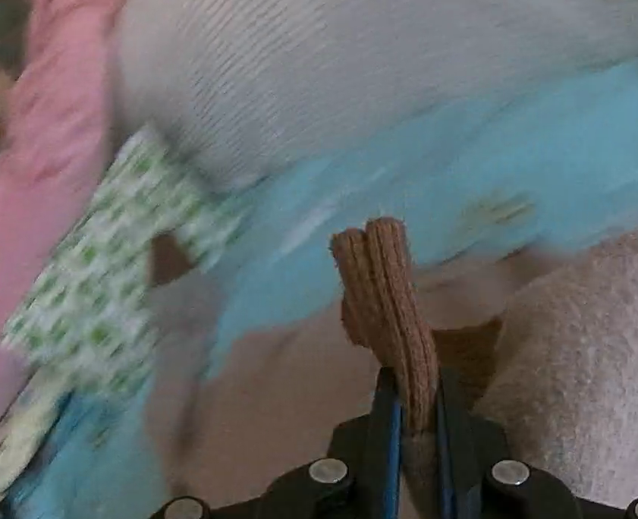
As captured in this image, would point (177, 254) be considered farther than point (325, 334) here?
Yes

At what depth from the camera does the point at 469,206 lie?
1.209 ft

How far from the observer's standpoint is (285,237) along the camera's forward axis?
0.529m

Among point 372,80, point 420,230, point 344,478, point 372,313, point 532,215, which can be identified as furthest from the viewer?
point 372,80

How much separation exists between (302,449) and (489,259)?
0.179 meters

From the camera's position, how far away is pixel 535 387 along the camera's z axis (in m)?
0.103

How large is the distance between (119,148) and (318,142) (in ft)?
0.998

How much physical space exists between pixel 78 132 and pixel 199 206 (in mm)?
206

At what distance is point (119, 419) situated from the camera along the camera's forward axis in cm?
57.3

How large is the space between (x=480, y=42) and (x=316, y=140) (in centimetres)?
24.2

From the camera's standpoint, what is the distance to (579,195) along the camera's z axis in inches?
11.96

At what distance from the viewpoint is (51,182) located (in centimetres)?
53.2

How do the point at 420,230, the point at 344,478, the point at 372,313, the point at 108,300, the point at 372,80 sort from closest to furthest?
the point at 344,478 < the point at 372,313 < the point at 420,230 < the point at 372,80 < the point at 108,300

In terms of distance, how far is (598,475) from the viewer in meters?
0.082

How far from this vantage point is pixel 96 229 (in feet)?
1.907

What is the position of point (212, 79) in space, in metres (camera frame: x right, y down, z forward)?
(-0.140, -0.221, 0.546)

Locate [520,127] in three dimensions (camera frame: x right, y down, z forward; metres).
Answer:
(0.172, -0.117, 0.369)

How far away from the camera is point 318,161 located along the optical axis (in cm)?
59.1

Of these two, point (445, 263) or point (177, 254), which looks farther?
point (177, 254)

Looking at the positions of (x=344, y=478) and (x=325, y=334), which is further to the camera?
(x=325, y=334)

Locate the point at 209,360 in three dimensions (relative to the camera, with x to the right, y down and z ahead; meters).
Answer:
(-0.124, 0.110, 0.506)

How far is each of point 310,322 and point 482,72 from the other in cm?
29.6

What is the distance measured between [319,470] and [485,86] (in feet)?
1.465
